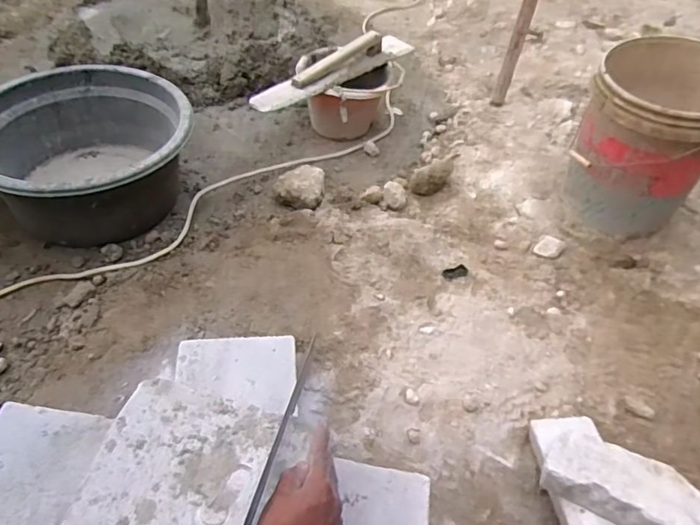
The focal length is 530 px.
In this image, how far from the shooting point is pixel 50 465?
66.5cm

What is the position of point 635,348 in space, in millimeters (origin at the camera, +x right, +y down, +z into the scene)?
(558, 169, 1069)

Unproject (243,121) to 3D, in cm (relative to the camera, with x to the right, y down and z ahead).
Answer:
(-34.5, -45.4, 168.8)

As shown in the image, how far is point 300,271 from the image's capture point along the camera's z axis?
1.169 meters

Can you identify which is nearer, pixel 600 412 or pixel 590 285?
pixel 600 412

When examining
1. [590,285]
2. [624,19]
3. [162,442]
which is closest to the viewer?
[162,442]

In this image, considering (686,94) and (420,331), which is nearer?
(420,331)

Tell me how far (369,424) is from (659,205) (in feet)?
2.887

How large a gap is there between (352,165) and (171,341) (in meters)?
0.806

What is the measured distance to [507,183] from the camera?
1.448 m

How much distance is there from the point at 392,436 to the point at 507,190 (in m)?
0.801

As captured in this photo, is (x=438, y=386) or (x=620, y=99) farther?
(x=620, y=99)

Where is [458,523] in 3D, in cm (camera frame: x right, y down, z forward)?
(16.6, 40.3, 82.4)

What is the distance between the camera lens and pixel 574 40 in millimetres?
2138

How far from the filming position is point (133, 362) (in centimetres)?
97.7

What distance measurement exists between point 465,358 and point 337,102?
849mm

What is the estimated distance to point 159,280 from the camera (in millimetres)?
1137

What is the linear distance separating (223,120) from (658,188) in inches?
48.34

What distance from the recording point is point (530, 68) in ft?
6.544

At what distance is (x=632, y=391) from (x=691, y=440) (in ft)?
0.376

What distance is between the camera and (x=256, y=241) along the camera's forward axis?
1.254m

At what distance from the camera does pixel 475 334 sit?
1.065 metres

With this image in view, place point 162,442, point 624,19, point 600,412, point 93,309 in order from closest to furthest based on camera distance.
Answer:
point 162,442, point 600,412, point 93,309, point 624,19
